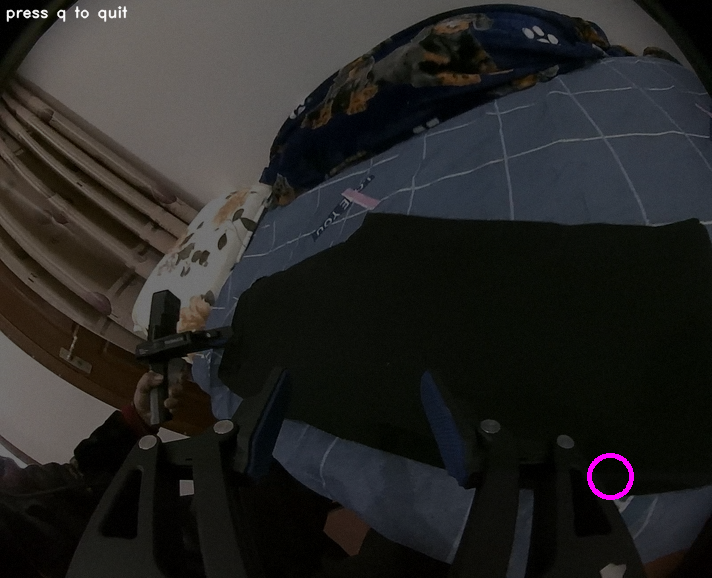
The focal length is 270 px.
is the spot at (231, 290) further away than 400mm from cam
yes
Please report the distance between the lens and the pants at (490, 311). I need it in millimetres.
169mm
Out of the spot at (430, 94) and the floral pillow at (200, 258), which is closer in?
the spot at (430, 94)
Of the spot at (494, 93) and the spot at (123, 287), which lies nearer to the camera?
the spot at (494, 93)
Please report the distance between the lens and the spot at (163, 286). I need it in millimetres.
708mm
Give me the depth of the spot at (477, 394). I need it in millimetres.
149mm
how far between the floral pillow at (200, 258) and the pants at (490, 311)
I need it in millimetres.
786mm
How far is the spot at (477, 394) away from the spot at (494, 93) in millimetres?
423mm
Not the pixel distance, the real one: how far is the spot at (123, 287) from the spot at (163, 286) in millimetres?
358mm
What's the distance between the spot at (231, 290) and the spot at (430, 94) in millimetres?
579mm
